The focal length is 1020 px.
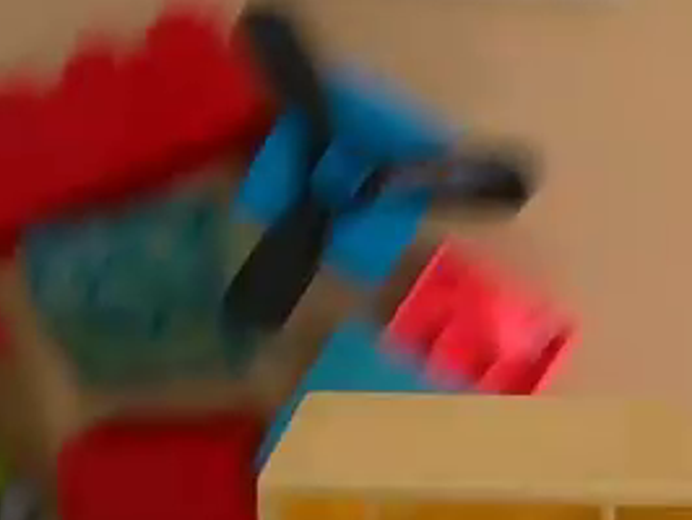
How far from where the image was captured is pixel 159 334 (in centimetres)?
19.1

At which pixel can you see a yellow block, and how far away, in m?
[498,443], 0.081 m

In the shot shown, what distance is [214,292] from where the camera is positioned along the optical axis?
18.6 centimetres

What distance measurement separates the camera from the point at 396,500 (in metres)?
0.07

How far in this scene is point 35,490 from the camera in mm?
208

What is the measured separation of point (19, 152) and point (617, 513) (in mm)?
139

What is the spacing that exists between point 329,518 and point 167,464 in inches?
4.48

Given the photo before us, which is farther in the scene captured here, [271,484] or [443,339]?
[443,339]

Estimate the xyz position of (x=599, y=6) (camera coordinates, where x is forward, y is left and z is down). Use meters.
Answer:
(0.203, -0.051, -0.051)

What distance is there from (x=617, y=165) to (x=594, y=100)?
14 mm

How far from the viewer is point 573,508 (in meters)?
0.07

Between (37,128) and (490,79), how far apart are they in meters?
0.09

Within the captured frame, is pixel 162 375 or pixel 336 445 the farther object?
pixel 162 375

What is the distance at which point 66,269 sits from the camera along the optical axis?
0.19 meters

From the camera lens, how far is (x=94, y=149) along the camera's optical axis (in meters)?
0.18

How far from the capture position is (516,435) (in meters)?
0.08

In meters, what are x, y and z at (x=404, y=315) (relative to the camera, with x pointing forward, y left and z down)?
(0.195, -0.011, 0.011)
